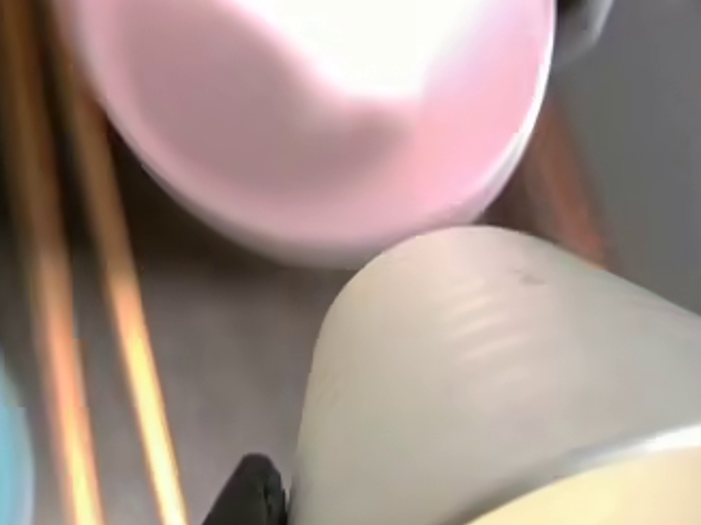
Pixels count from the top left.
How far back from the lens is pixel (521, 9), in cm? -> 18.7 centimetres
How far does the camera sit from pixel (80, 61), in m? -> 0.181 metres
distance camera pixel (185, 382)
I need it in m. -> 0.194 metres
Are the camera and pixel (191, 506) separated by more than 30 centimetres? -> No
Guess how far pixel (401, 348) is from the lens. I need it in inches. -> 3.7 inches
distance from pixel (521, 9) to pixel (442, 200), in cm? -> 5.6 centimetres
